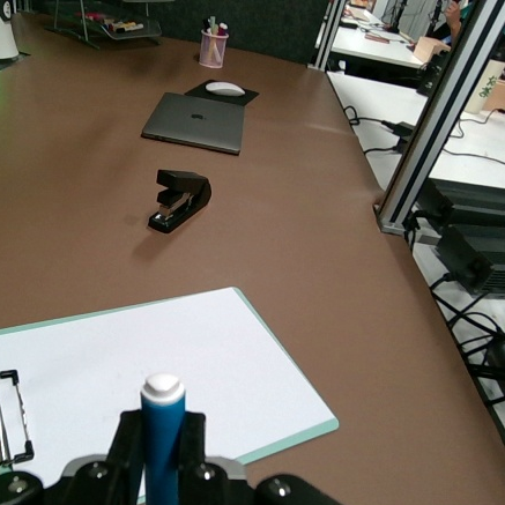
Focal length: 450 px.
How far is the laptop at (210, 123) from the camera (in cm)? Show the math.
Real size: about 21.0 cm
Endpoints: (152, 113), (242, 130)
Size in pixels = sqrt((242 - 152)^2 + (130 - 113)^2) = 92 px
Depth = focal length * real size / size in pixels = 450 * 21.0 / 92 = 102.7 cm
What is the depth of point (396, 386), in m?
0.497
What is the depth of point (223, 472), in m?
0.119
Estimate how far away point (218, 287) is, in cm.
58.5
